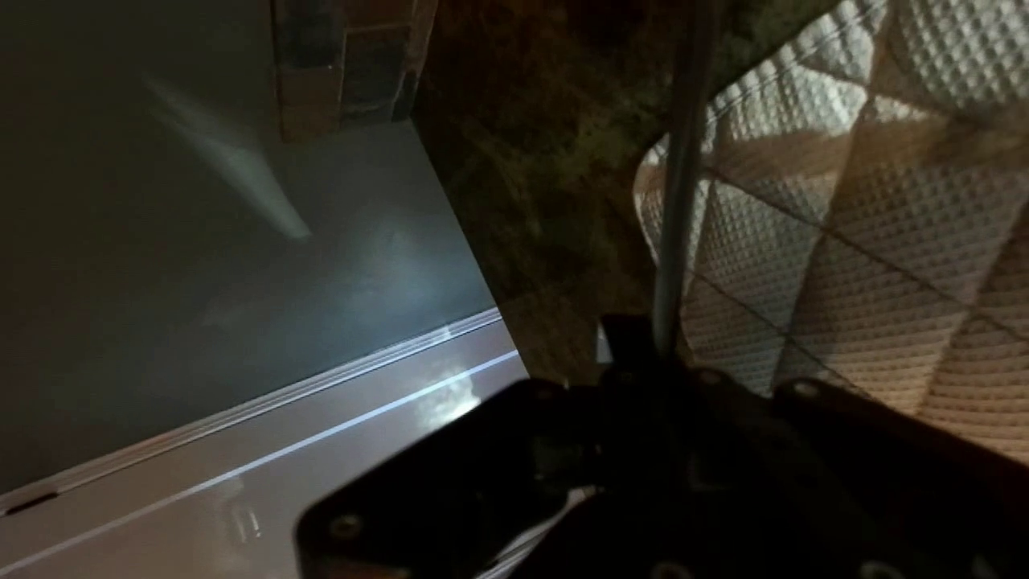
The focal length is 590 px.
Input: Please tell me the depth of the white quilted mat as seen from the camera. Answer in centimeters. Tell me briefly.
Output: 18.8 cm or so.
